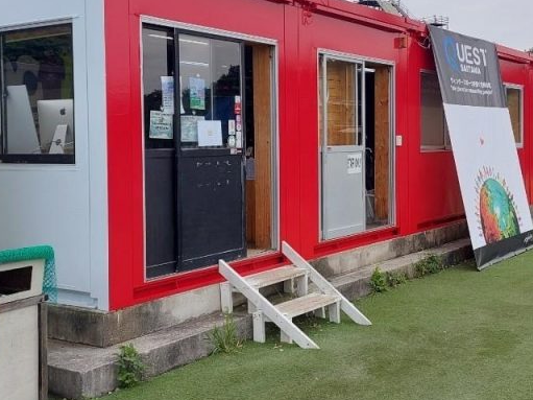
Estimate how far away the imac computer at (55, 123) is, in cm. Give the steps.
Edges: (55, 99), (55, 154)
Actual size ≈ 39.1 cm
Size in the image = 154 − 99 = 55 px
Focal length ≈ 740 px
Distance from the camera = focal length × actual size / size in the image = 740 × 39.1 / 55 = 526.1 cm
